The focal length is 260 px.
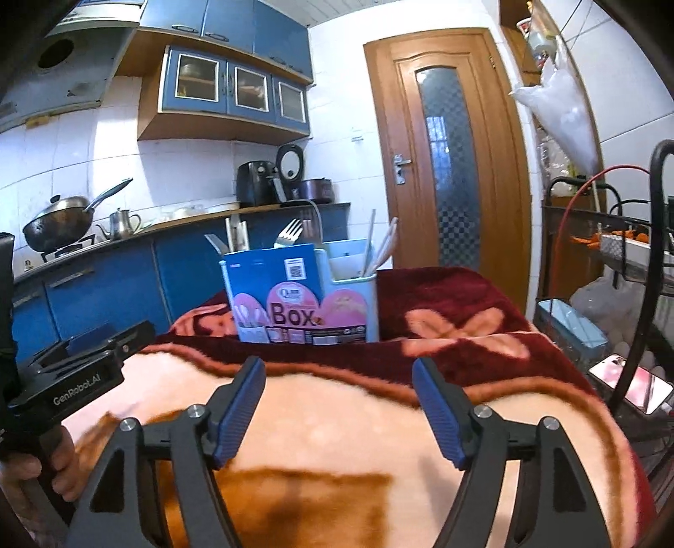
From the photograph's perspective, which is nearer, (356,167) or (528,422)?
(528,422)

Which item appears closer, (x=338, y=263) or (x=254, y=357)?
(x=254, y=357)

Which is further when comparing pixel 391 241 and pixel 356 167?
pixel 356 167

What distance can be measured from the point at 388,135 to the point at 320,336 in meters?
1.46

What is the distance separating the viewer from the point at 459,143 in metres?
1.15

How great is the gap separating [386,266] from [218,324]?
4.363ft

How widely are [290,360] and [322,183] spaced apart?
1.40 m

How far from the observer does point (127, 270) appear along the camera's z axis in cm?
55.8

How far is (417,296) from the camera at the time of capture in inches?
15.95

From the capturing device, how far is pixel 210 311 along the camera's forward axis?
0.44 m

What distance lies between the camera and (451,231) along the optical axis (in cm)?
134.9

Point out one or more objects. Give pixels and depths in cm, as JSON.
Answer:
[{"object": "plush blanket", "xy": [463, 320], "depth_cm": 31.7}]

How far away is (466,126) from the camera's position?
1091 mm

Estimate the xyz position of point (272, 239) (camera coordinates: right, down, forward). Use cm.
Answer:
(-28.3, -23.2, 108.4)

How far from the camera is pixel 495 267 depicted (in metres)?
1.28

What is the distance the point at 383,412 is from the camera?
7.05 inches

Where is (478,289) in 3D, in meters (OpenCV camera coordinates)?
(0.235, -0.005, 0.387)

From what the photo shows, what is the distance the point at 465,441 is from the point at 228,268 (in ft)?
0.98
